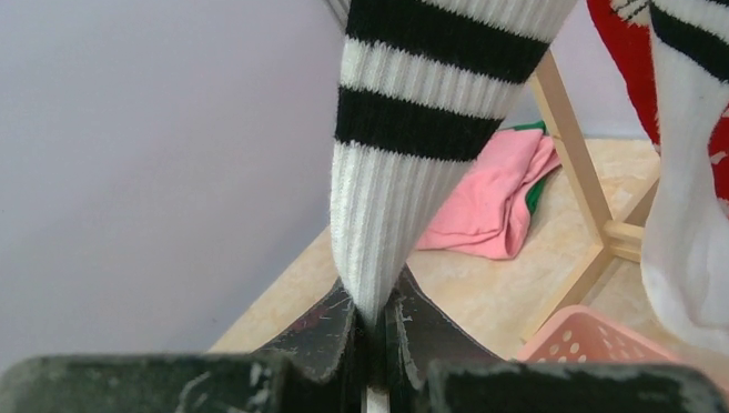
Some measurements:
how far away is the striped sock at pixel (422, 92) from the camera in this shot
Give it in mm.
Roughly 84 millimeters
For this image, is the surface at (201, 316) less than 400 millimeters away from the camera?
No
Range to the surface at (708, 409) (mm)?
Roughly 30 millimeters
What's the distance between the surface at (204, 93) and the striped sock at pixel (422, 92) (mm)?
Roughly 731 millimeters
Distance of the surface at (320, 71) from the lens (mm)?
Roughly 852 millimeters
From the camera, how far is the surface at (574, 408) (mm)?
Roughly 31 millimeters
